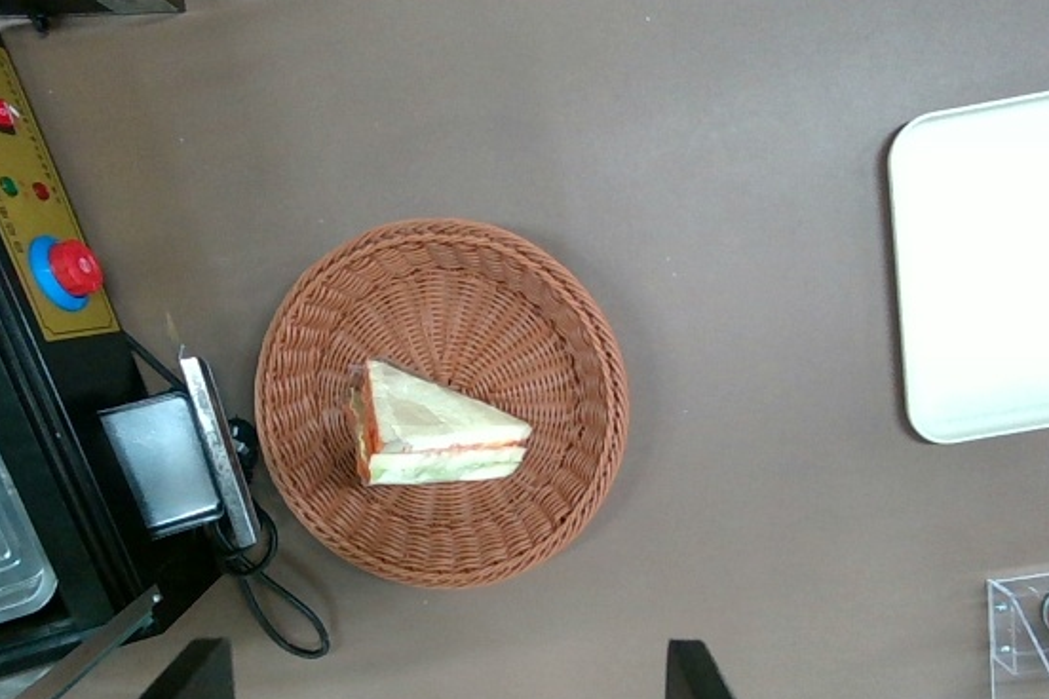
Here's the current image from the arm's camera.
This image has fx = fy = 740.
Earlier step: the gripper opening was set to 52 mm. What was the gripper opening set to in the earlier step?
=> 52 mm
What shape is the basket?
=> The basket is round.
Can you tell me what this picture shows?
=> A sandwich wedge sits in a brown woven basket on a grey-brown surface, with a black and gold machine on the left and part of a white tray on the right.
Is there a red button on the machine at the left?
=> Yes, there is a red button with a blue ring around its base.
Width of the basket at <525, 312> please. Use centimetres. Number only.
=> 29.0
